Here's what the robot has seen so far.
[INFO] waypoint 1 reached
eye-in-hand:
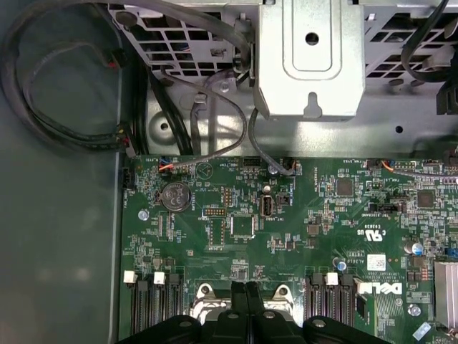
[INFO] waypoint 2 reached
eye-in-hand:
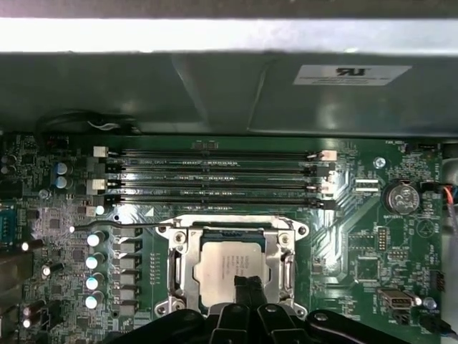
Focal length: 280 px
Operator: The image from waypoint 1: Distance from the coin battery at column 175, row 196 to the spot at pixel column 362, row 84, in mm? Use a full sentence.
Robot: The distance separating the spot at pixel column 362, row 84 and the coin battery at column 175, row 196 is roughly 135 mm.
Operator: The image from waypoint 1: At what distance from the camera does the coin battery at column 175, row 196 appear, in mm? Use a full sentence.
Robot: The estimated depth of the coin battery at column 175, row 196 from the camera is 202 mm.
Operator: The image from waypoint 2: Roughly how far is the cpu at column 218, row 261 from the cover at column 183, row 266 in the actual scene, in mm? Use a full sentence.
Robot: The Euclidean distance from the cpu at column 218, row 261 to the cover at column 183, row 266 measures 23 mm.
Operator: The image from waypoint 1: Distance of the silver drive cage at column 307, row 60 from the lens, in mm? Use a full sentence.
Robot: The z-distance from the camera to the silver drive cage at column 307, row 60 is 127 mm.
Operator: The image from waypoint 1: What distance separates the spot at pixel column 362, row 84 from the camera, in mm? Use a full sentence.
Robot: The spot at pixel column 362, row 84 is at a depth of 126 mm.
